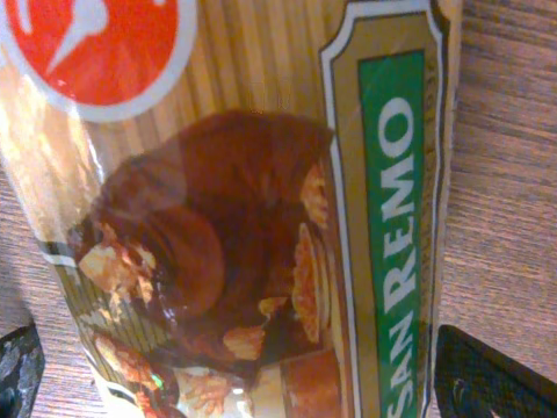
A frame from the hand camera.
the point at (413, 355) rearward offset from the point at (199, 76) ... 30 millimeters
lens-to-point at (195, 347) distance ... 50 millimeters
sensor-to-pasta packet at pixel (221, 209) distance ... 44 millimeters
